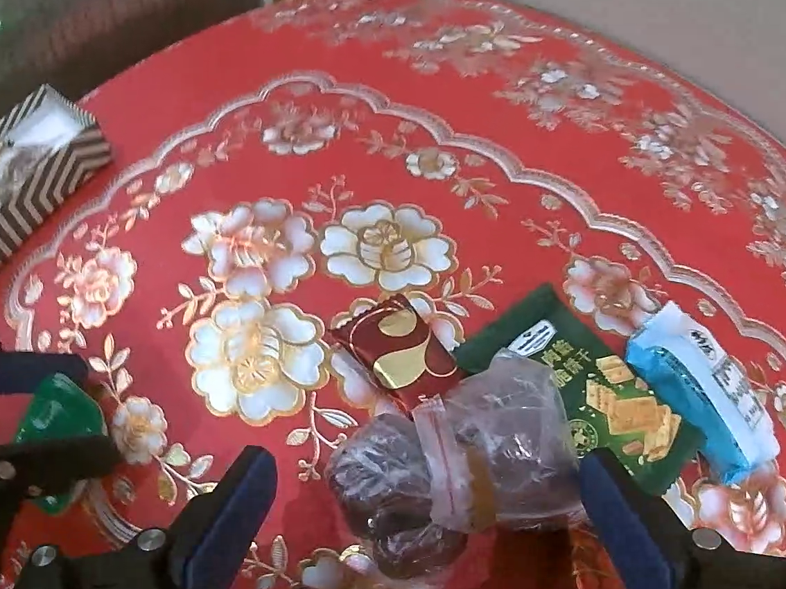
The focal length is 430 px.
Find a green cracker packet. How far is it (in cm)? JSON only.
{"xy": [650, 440], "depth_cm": 14.2}
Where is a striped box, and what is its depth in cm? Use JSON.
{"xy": [84, 152], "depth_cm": 20.2}
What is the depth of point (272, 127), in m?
0.239
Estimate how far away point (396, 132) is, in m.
0.238
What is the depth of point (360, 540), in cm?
13.1
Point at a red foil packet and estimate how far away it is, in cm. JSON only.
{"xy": [388, 337], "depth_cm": 15.7}
